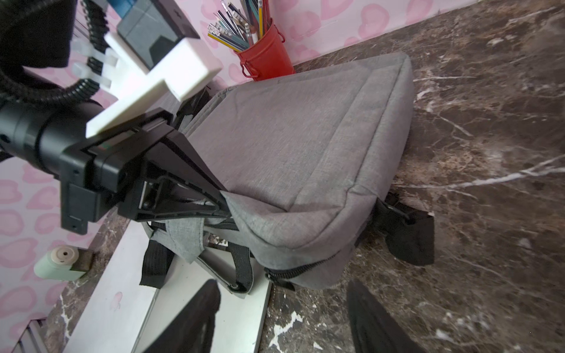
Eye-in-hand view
What's the distance to the black strap buckle near (407, 232) from the camera position?
A) 15.2cm B) 7.3cm C) 3.5cm D) 1.7cm
A)
The black strap buckle near (407, 232): left or right of the hand?
A) left B) right
B)
